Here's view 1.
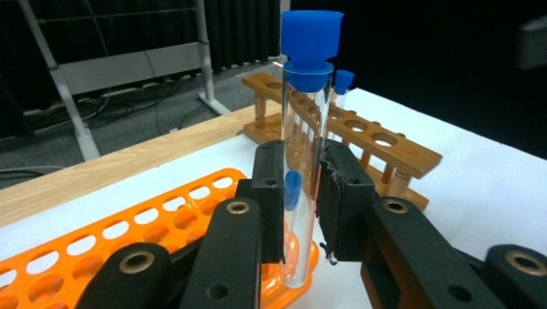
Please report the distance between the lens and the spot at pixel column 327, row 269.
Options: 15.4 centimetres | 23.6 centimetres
23.6 centimetres
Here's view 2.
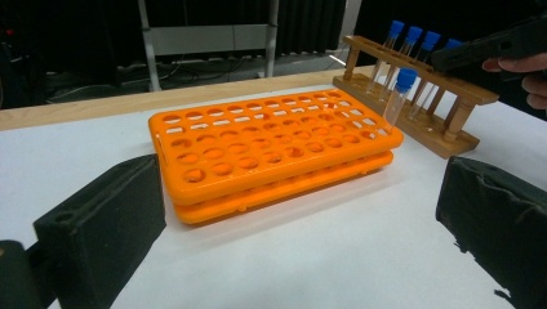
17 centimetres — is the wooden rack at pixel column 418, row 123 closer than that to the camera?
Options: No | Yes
No
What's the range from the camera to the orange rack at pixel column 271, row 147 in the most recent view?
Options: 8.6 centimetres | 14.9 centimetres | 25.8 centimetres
25.8 centimetres
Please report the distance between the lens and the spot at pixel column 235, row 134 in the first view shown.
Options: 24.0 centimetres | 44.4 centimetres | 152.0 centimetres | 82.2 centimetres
44.4 centimetres
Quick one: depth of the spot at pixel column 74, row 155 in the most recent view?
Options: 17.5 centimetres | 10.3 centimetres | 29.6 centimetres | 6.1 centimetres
29.6 centimetres
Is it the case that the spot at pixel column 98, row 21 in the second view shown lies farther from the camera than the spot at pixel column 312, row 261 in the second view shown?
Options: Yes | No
Yes
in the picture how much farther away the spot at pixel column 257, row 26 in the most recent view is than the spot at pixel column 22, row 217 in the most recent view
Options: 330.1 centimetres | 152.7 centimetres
152.7 centimetres
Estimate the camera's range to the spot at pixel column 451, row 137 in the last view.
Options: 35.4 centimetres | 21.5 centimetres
35.4 centimetres
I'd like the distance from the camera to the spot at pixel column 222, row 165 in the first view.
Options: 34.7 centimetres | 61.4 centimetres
34.7 centimetres
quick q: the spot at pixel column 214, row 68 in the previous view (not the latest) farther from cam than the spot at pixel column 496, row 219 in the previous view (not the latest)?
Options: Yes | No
Yes
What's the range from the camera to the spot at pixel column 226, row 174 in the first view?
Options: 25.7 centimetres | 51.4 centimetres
25.7 centimetres
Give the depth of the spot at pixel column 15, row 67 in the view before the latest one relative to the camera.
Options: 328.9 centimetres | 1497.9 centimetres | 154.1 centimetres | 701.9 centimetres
154.1 centimetres
